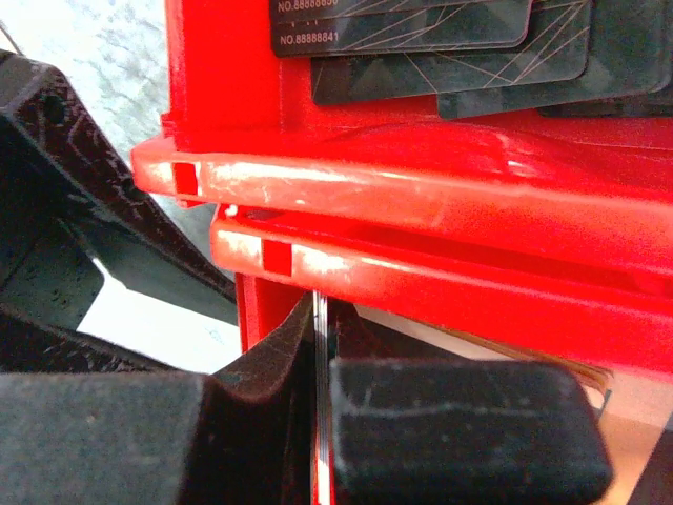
Q1. I need to know: is point (460, 264) nearer the camera than point (34, 357) is? True or false?
A1. true

Q2. From this vantage point, how far off is point (231, 125)? [millimetres]
A2. about 137 millimeters

Q3. In this picture, how far from the camera is point (41, 226)? [millimetres]
A3. about 136 millimeters

Q4. What distance is point (405, 129) from the camera at? [millimetres]
A4. about 122 millimeters

Q5. Give the depth of point (360, 52) relative to the camera. [millimetres]
A5. about 125 millimeters

